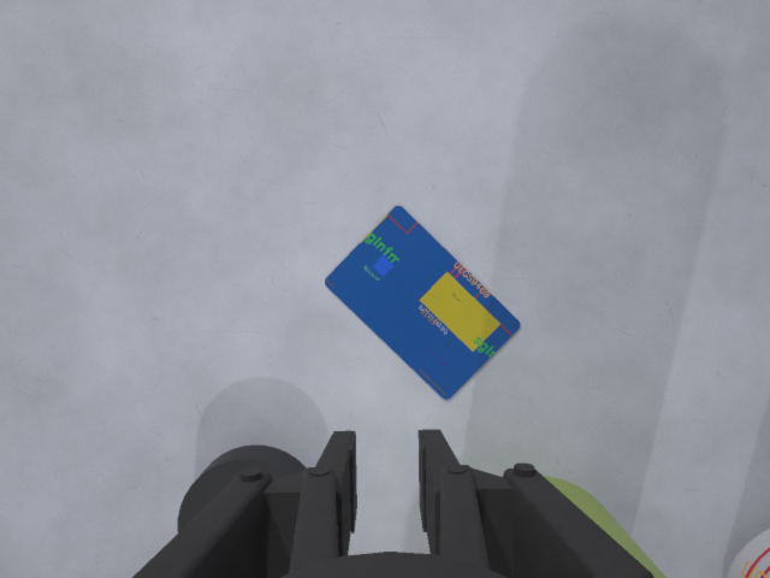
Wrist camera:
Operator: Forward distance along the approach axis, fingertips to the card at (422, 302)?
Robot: It's 10.7 cm.
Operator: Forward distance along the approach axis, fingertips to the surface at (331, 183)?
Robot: It's 10.8 cm.
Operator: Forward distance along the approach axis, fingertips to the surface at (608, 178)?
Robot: It's 10.7 cm.
